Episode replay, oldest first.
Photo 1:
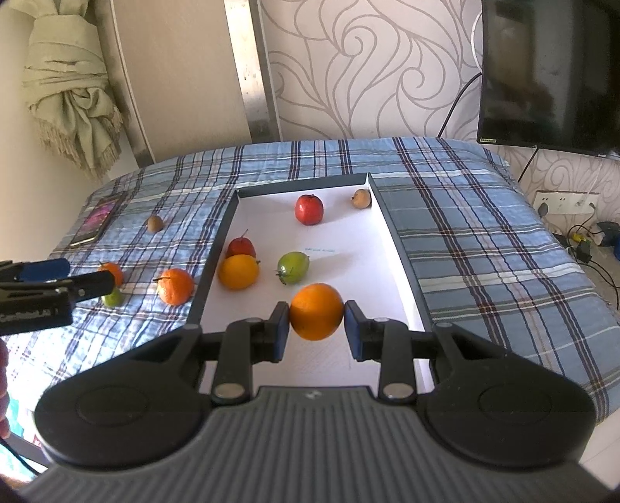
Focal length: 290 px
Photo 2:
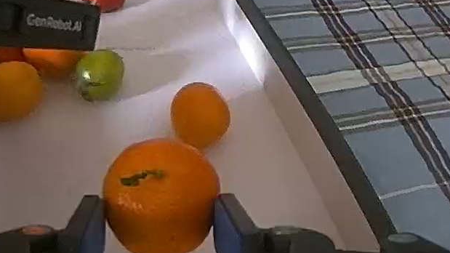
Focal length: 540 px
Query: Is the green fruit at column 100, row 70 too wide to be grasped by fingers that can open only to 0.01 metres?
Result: yes
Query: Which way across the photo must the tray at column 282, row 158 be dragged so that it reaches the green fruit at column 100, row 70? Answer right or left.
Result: left
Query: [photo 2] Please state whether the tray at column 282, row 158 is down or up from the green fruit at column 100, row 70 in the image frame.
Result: down
